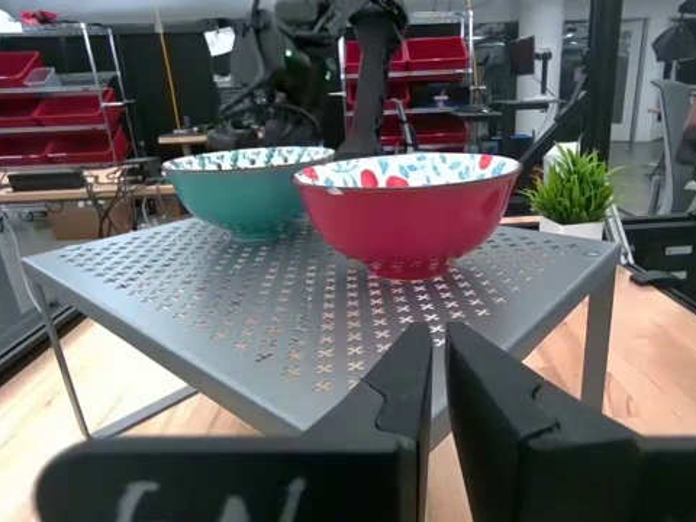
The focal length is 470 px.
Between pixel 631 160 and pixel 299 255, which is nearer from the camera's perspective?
pixel 299 255

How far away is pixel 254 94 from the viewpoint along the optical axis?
0.505m

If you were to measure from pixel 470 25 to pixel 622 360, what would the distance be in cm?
437.8

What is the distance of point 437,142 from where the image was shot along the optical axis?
11.667ft

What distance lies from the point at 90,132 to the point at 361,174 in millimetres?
4638

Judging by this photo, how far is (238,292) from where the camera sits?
248 millimetres

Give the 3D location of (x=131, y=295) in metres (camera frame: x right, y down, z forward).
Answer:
(-0.112, 0.018, 0.257)

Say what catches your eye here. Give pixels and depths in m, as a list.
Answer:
- rack (292,303): 0.228 m

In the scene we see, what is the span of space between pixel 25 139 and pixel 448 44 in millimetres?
3664

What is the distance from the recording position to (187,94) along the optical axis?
4.726 metres

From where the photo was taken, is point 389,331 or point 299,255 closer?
point 389,331

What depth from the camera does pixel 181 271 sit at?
0.286 m

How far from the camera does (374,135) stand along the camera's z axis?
74.1cm

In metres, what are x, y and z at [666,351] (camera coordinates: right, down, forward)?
(0.309, 0.088, 0.424)

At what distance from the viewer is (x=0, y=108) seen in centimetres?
397.3

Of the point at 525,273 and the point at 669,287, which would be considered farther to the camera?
the point at 669,287

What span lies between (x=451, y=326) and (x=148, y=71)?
5.268m

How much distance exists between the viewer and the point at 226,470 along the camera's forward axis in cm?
3.5
